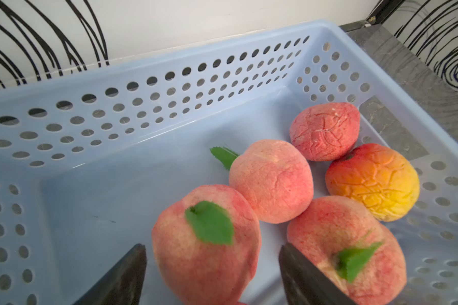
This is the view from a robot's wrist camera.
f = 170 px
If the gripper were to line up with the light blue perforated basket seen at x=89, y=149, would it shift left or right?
Left.

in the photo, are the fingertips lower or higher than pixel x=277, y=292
Higher.

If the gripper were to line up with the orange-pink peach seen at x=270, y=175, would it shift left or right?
Right.

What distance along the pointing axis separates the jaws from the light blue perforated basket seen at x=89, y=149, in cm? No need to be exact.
8 cm.

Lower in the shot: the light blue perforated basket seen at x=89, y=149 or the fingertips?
The fingertips.

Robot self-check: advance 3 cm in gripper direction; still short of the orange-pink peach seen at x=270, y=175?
Yes.

